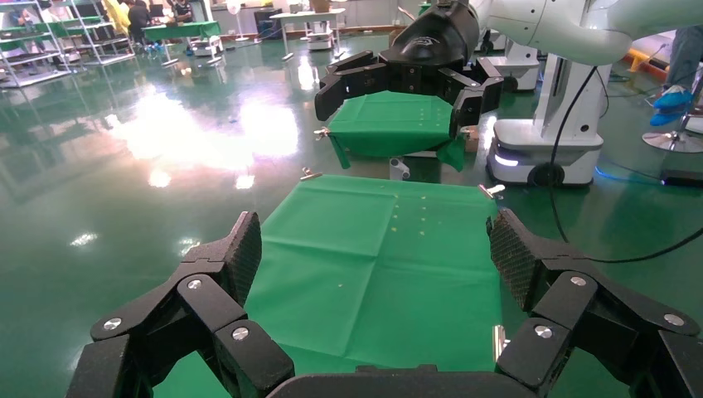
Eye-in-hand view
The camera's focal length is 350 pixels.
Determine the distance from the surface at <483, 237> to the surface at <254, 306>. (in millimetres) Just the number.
461

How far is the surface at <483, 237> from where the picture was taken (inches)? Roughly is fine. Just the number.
28

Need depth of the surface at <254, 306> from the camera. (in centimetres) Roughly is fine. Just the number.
61

